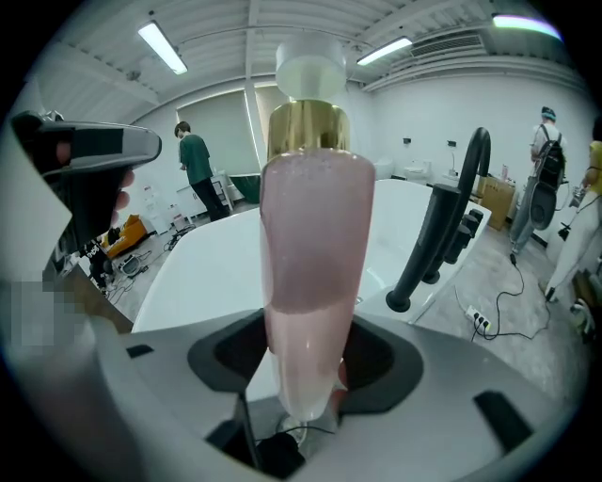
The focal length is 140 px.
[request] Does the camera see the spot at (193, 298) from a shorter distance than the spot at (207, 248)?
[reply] yes
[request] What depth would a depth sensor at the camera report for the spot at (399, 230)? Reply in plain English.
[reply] It's 94.2 cm away.
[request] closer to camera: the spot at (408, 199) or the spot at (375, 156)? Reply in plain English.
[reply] The spot at (408, 199) is closest.
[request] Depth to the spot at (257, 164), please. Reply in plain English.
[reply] Around 319.0 cm.
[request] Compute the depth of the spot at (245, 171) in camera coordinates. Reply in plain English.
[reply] Approximately 316.4 cm.
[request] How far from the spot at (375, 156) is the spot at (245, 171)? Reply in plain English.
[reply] Somewhere around 389.6 cm.
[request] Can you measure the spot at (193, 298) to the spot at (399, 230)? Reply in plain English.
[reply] It comes to 125.3 cm.
